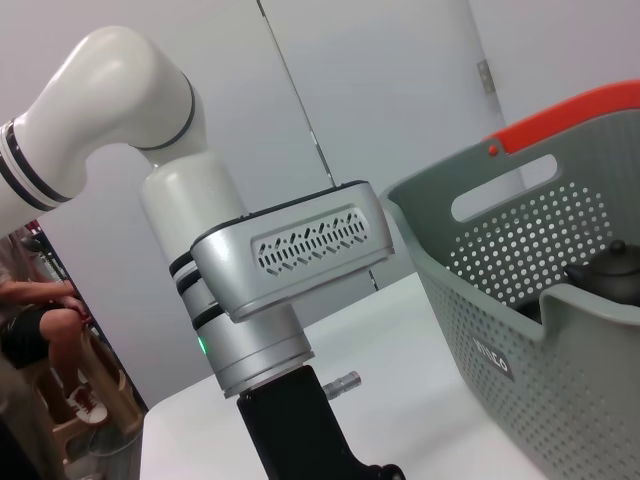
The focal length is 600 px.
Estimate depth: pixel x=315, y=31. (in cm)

79.7 cm.

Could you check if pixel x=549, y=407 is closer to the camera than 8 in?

No.

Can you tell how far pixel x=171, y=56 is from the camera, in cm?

78.9 cm.

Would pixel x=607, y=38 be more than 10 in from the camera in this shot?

Yes.

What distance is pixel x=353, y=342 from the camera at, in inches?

28.3 in.

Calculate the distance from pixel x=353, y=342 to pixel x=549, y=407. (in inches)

14.8 in.

